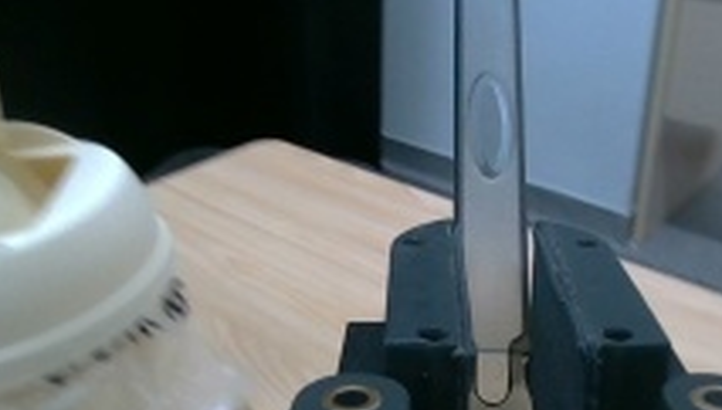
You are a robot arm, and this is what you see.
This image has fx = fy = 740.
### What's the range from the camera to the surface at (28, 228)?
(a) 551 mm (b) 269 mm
b

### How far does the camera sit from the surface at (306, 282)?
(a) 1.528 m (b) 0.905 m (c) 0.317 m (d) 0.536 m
d

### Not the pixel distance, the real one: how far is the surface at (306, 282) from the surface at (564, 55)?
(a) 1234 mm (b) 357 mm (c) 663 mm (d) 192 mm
a

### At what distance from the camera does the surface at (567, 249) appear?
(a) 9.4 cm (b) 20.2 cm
a

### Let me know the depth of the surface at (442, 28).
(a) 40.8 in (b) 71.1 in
b

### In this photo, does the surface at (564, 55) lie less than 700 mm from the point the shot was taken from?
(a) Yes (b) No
b

